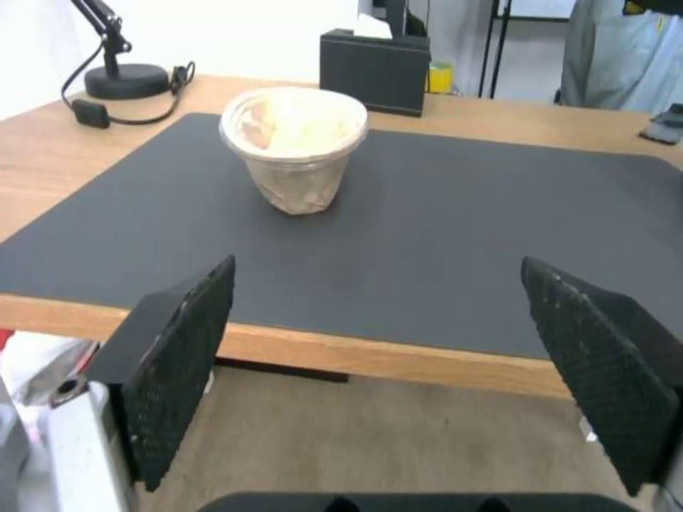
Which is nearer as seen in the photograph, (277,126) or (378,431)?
(277,126)

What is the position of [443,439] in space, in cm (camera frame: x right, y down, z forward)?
(35.1, 46.6, 117.0)

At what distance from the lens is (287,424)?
118.6 centimetres

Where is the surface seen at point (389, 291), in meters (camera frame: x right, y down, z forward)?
(0.042, 0.022, 0.294)

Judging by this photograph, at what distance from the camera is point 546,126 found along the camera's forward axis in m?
0.669

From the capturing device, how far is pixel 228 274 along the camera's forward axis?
11.1 centimetres

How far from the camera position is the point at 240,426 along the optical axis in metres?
1.178

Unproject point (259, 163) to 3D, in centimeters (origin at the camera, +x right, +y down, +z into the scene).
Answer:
(-6.8, -5.9, 29.1)

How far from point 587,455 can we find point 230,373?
4.198 feet

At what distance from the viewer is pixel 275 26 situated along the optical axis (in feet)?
2.646

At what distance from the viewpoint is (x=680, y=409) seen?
66mm

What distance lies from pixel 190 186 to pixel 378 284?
24.4 centimetres

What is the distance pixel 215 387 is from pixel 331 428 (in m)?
0.455

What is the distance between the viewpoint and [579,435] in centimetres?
119.9

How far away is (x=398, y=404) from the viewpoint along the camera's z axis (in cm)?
125.3

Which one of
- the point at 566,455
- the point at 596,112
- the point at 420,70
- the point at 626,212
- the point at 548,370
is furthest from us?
the point at 566,455

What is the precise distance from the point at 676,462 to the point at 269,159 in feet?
0.883

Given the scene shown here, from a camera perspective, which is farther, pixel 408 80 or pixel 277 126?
pixel 408 80

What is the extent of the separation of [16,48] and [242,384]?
96.7 centimetres

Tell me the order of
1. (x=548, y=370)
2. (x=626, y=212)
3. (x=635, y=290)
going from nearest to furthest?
(x=548, y=370)
(x=635, y=290)
(x=626, y=212)

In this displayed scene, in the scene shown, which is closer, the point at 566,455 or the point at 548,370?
the point at 548,370

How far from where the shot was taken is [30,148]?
0.447 m
